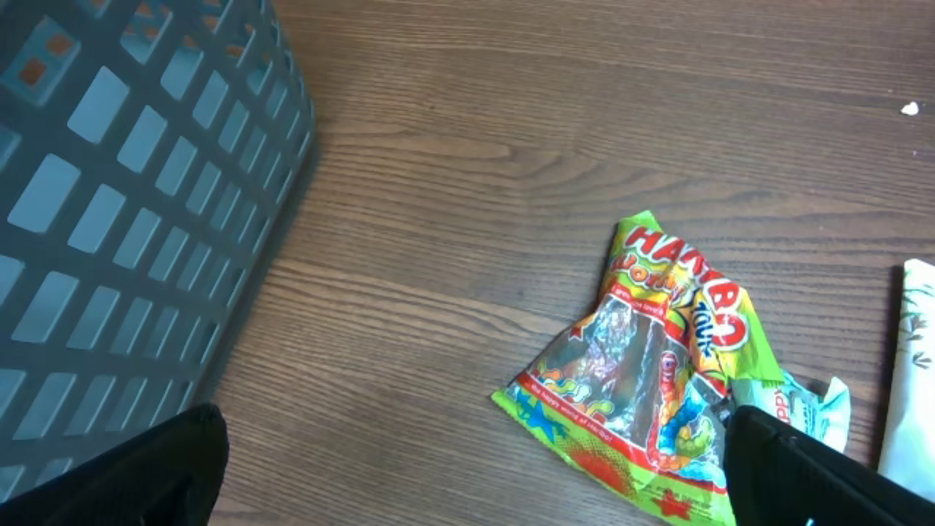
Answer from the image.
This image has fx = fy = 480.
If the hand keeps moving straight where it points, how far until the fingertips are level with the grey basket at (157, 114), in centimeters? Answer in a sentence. Projected onto the approach axis, the distance from the fingertips to the grey basket at (157, 114) comes to 13.3 cm.
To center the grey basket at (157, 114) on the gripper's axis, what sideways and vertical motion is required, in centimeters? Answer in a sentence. The in-plane displacement from the gripper axis to the grey basket at (157, 114) amounts to 13.1 cm left and 4.2 cm up.
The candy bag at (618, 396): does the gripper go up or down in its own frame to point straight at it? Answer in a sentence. In the gripper frame, the vertical direction toward the candy bag at (618, 396) is down.
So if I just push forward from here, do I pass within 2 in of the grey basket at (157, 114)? No.
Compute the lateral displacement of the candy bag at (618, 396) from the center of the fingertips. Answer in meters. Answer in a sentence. To be in line with the candy bag at (618, 396), the fingertips should slide 0.084 m right.
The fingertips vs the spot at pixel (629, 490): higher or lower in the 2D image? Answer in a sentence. In the 2D image, the fingertips appear higher than the spot at pixel (629, 490).
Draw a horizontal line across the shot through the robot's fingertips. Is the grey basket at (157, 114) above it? Yes.
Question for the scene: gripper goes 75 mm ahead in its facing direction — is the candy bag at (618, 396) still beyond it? Yes.
